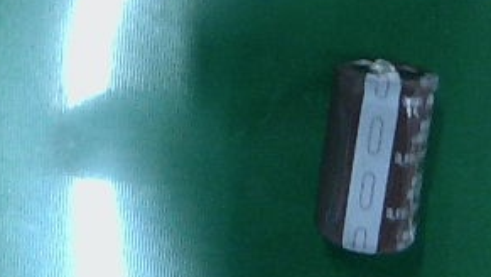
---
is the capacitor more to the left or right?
right
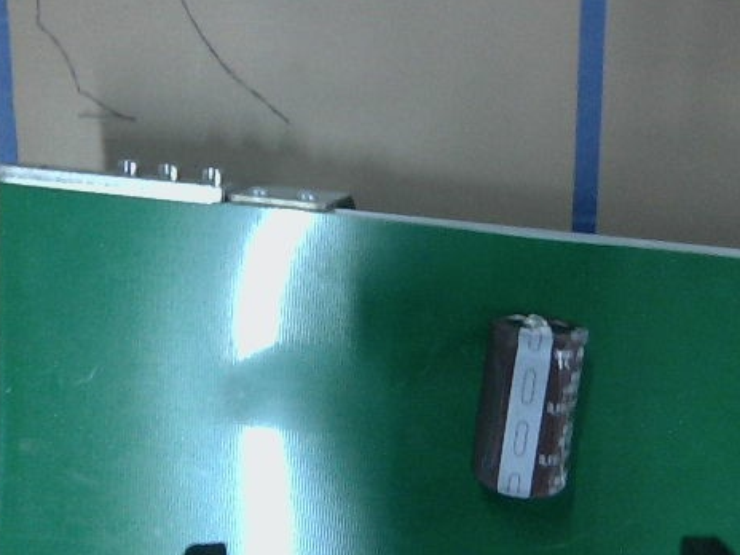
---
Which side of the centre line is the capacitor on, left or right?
right
